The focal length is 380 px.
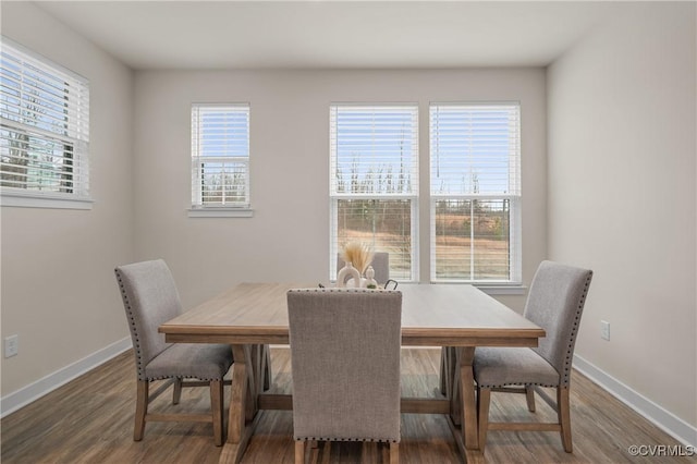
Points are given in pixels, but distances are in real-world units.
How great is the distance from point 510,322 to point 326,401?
2.91 ft

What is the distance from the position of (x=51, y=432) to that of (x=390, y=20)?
135 inches

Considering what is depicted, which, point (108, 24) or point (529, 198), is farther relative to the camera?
point (529, 198)

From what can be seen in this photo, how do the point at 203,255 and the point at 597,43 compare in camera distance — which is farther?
the point at 203,255

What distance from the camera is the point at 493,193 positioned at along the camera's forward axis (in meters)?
3.81

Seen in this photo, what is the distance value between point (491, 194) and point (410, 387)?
205 centimetres

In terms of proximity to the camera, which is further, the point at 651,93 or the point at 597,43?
the point at 597,43

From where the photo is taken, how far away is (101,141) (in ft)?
11.0

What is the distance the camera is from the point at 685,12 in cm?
215

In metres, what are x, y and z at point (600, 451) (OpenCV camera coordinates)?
(1.32, 1.15, 2.01)

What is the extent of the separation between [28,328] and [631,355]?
160 inches

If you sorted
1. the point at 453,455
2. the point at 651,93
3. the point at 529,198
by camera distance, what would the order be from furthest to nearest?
the point at 529,198, the point at 651,93, the point at 453,455

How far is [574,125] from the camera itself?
3252 millimetres

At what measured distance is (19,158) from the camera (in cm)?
258

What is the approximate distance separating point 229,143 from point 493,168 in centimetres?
264

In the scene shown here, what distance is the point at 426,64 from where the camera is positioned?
3.64 metres

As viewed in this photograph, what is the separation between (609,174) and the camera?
2.80 m

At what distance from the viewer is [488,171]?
3.80 meters

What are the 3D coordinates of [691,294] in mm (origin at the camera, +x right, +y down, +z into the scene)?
(1901, 348, 2135)

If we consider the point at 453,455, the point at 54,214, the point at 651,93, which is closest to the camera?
the point at 453,455

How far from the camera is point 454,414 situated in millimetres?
2186

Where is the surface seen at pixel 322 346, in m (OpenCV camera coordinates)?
(-0.10, 0.45, 1.50)

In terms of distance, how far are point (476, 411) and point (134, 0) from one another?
11.0ft
